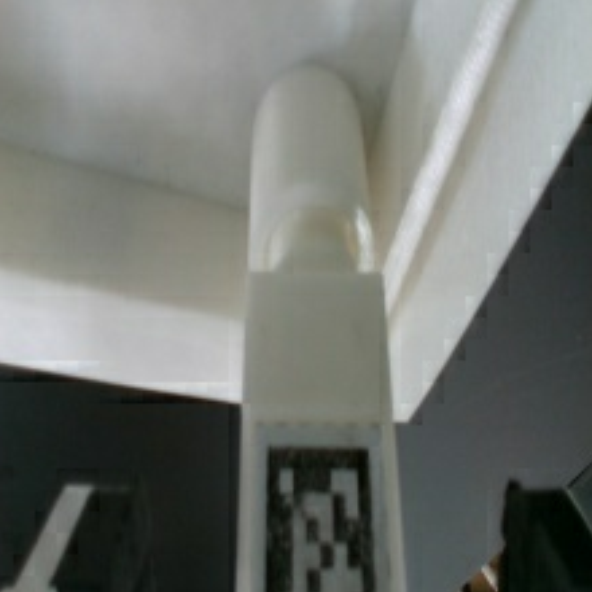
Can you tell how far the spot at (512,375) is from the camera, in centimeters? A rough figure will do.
20 cm
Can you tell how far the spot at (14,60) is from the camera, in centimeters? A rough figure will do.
11 cm
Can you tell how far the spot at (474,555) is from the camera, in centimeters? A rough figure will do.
31 cm
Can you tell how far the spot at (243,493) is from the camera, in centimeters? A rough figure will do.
8 cm
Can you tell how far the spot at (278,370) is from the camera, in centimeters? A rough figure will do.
9 cm
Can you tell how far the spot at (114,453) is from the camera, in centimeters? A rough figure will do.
22 cm
